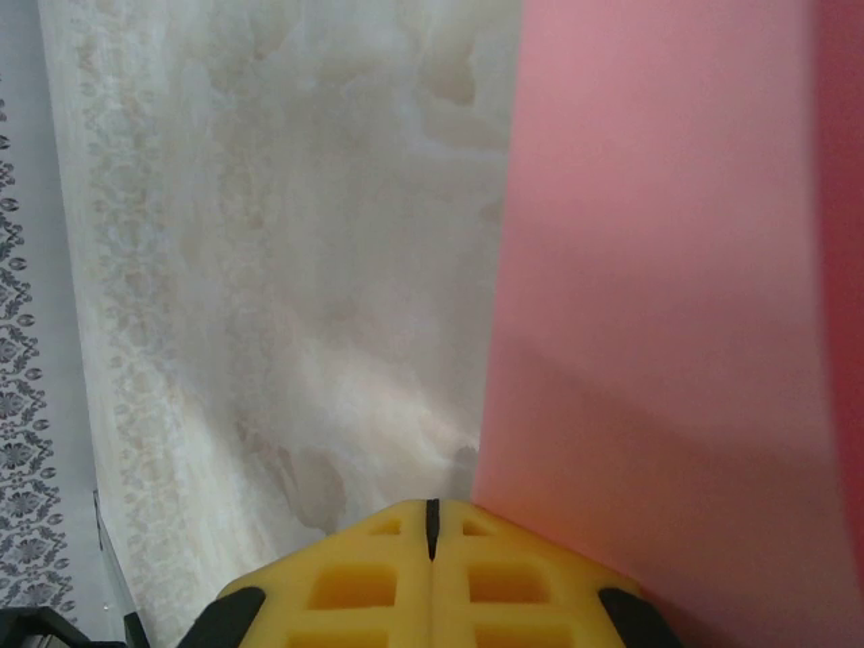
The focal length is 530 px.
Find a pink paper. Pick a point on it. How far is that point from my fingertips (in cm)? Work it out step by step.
Where the fingertips would meet: at (435, 530), depth ≈ 9.3 cm
Pink paper: at (658, 435), depth ≈ 6.3 cm
Ahead = object depth - fingertip depth = 6.3 - 9.3 = -3.0 cm
Right of the fingertips ≈ 2.6 cm
Down from the fingertips ≈ -2.3 cm
Total distance = sqrt(ahead^2 + right^2 + down^2) = sqrt((-3.0)^2 + 2.6^2 + (-2.3)^2) = 4.6 cm
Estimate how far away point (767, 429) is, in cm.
5.4
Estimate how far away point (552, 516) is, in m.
0.08
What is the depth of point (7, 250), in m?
0.53
